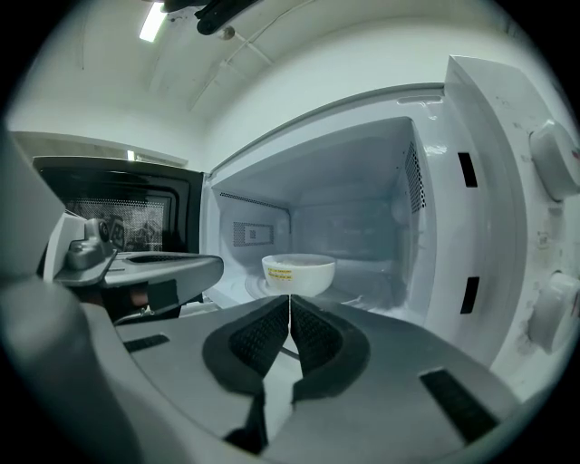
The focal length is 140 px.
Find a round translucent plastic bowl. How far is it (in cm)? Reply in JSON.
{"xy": [299, 275], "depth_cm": 13.2}
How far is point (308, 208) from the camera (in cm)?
39.2
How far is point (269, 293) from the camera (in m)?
0.187
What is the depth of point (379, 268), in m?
0.284
